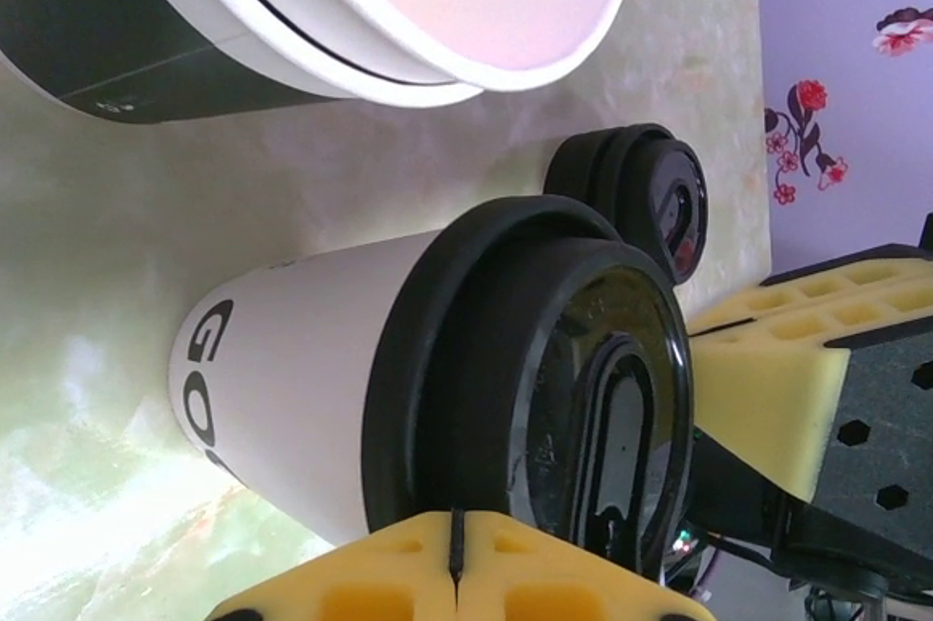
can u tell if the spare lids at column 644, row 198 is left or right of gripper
right
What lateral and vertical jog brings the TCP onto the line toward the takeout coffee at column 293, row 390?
3.1 cm left, 0.2 cm up
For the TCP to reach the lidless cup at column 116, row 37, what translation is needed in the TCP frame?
5.6 cm left, 6.2 cm up, 3.9 cm forward
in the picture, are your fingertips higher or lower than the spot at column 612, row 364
lower
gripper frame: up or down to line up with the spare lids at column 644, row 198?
down
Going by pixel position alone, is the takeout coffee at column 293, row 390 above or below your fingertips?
above
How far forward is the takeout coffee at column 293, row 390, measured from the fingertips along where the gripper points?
around 2.5 cm
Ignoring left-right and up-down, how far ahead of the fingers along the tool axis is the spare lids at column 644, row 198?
around 20.5 cm
